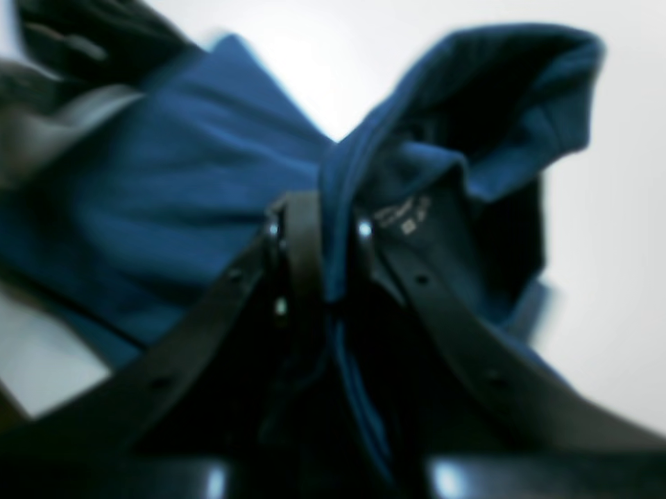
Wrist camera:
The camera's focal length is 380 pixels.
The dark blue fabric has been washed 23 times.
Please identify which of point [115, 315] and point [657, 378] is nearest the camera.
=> point [115, 315]
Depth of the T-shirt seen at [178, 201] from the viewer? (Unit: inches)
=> 7.8 inches
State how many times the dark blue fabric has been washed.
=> 23 times
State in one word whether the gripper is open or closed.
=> Closed
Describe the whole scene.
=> A dark blue piece of fabric fills much of the view, with a fold of it raised close to the camera between the dark gripper fingers. Behind it is a plain, pale surface. Blurry black and grey shapes are visible in the upper left corner.
